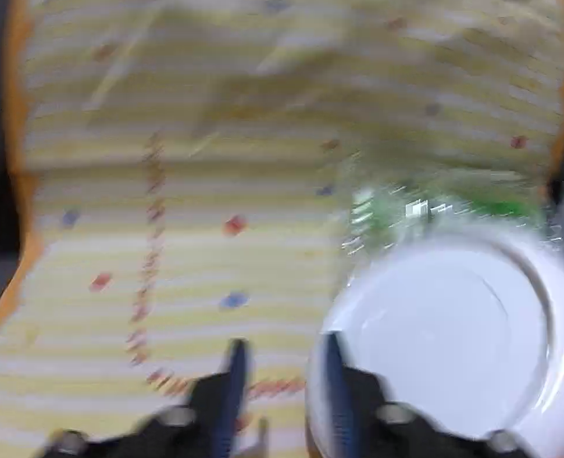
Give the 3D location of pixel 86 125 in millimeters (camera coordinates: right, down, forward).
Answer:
(-165, -92, 265)

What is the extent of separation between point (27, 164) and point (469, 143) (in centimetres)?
41.9

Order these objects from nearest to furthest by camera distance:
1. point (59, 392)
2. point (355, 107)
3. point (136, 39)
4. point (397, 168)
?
1. point (59, 392)
2. point (136, 39)
3. point (355, 107)
4. point (397, 168)

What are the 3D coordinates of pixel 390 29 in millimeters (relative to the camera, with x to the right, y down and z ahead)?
(88, -166, 253)

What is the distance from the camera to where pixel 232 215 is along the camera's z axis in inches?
12.86

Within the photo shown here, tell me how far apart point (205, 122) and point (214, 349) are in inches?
7.02

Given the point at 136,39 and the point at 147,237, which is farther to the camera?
the point at 147,237

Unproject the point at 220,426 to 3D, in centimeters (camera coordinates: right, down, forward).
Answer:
(-1.5, 4.8, 7.7)

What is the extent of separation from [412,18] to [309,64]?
0.101 meters

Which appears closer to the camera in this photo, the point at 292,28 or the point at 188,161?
the point at 292,28

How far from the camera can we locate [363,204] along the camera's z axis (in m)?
0.308

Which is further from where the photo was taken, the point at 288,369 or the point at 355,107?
the point at 355,107

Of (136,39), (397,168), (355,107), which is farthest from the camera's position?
(397,168)

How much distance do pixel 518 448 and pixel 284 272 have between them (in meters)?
0.236

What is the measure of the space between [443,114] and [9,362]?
0.412 metres

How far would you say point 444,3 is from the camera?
250mm

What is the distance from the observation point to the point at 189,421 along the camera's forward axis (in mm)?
75

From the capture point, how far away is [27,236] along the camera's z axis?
28.8cm

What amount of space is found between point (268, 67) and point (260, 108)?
0.036 m

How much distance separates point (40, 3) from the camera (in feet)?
0.685

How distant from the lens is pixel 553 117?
30.8cm

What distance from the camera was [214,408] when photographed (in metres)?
0.083

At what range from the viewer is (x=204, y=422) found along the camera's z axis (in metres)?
0.077
